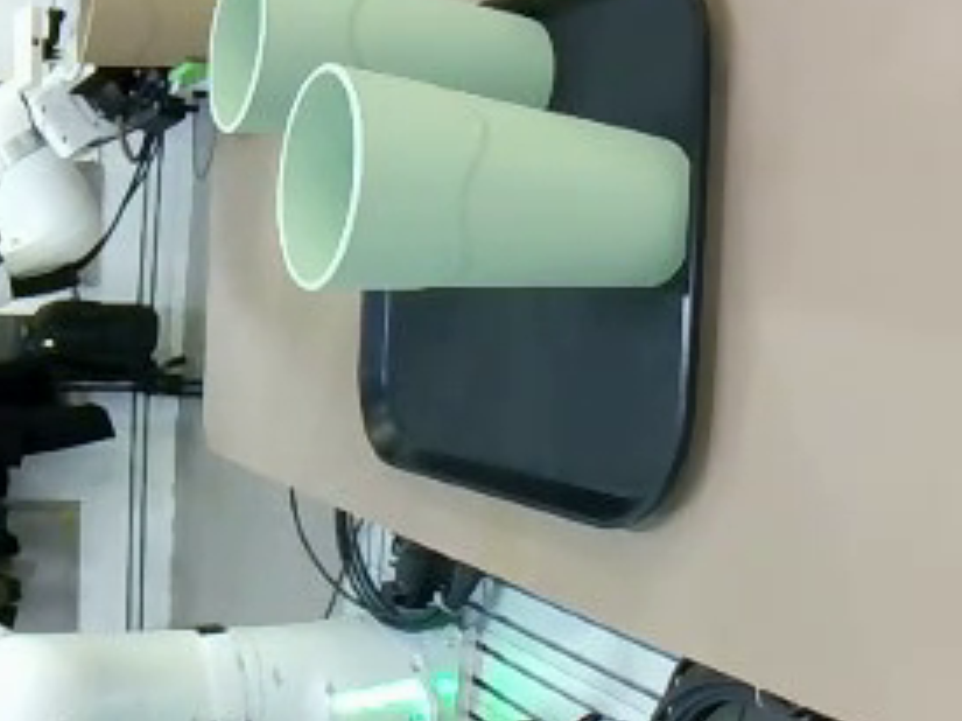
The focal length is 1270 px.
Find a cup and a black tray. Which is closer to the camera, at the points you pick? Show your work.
Cup: at (288, 15), depth ~ 54.5 cm
Black tray: at (529, 397), depth ~ 64.2 cm
Depths: 54.5 < 64.2
Answer: cup
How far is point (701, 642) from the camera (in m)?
0.513
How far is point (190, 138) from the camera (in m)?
4.407
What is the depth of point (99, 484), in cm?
435.4
